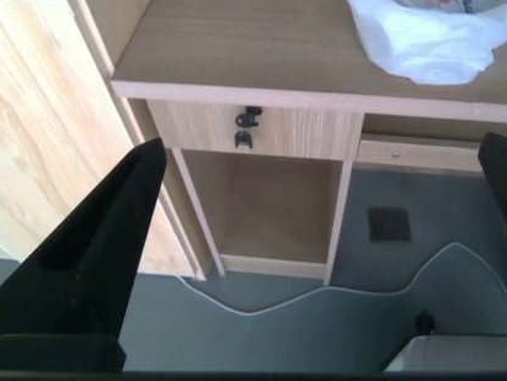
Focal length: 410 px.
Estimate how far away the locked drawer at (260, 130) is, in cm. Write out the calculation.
Actual size ≈ 28.5 cm
Opposite edges: (156, 124), (358, 136)
Size in pixels = √((358 - 156)² + (136 - 124)²) = 202 px
Depth = focal length × actual size / size in pixels = 410 × 28.5 / 202 = 57.8 cm
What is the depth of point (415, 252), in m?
1.100
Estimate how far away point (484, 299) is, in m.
1.033
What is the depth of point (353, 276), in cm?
106.3
